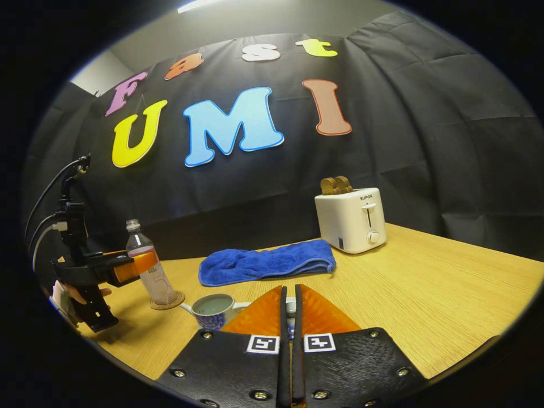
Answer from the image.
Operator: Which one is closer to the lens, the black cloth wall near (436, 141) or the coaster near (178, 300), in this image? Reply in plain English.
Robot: Checking the black cloth wall near (436, 141) against the coaster near (178, 300), the one with less depth is the coaster.
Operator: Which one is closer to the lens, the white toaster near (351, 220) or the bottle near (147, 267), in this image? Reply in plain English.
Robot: Checking the white toaster near (351, 220) against the bottle near (147, 267), the one with less depth is the bottle.
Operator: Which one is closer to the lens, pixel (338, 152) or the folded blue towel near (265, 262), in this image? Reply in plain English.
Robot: Checking pixel (338, 152) against the folded blue towel near (265, 262), the one with less depth is the folded blue towel near (265, 262).
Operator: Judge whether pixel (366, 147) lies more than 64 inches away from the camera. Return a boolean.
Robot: False
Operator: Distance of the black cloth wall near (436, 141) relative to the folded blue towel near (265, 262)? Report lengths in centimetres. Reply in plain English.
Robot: The folded blue towel near (265, 262) and the black cloth wall near (436, 141) are 73.2 centimetres apart.
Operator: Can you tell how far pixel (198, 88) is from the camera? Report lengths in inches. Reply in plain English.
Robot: The camera sees pixel (198, 88) at a depth of 25.4 inches.
